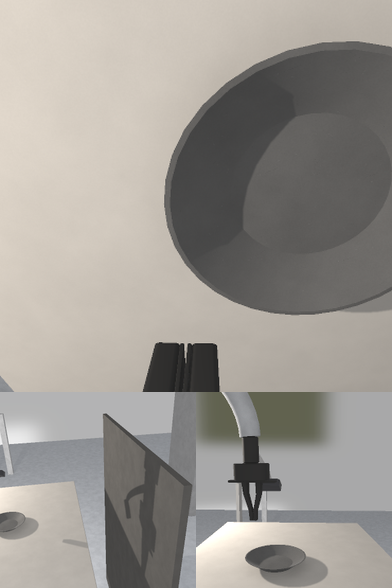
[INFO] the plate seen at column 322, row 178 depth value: 20cm.
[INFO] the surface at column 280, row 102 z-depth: 18cm.
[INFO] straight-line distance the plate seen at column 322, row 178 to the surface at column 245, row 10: 9cm.
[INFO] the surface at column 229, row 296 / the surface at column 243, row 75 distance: 13cm.
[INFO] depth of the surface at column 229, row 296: 22cm.
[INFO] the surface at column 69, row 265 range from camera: 25cm.
